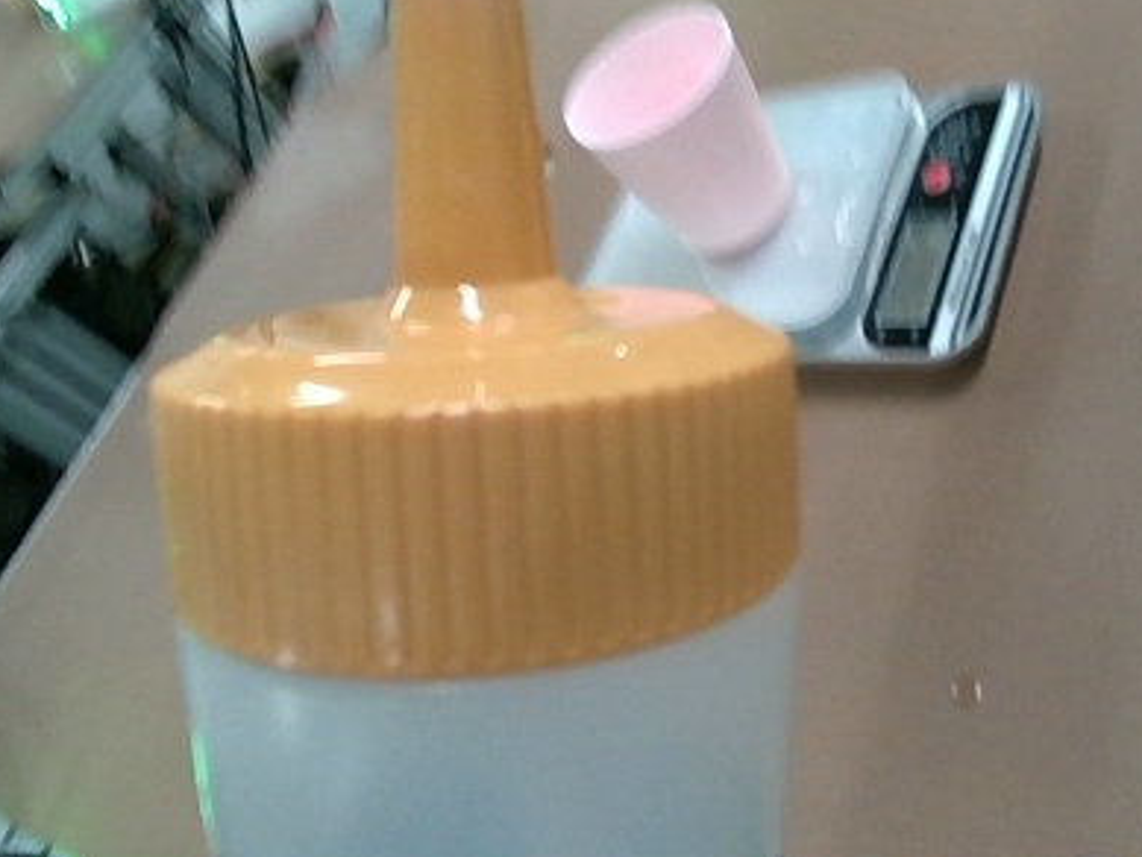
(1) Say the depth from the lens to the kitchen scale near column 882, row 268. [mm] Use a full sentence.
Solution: Relative to the camera, the kitchen scale near column 882, row 268 sits at a depth of 477 millimeters.
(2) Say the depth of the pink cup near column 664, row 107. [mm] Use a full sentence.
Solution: Relative to the camera, the pink cup near column 664, row 107 sits at a depth of 460 millimeters.
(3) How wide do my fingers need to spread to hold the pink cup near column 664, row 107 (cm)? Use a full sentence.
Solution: To grasp the pink cup near column 664, row 107, the gripper must open about 6.6 centimeters.
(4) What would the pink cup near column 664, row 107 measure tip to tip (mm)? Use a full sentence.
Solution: The longest side of the pink cup near column 664, row 107 is approximately 108 millimeters.
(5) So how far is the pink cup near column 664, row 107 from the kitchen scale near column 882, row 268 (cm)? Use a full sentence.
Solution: The 3D distance between the pink cup near column 664, row 107 and the kitchen scale near column 882, row 268 comes to 11.2 centimeters.
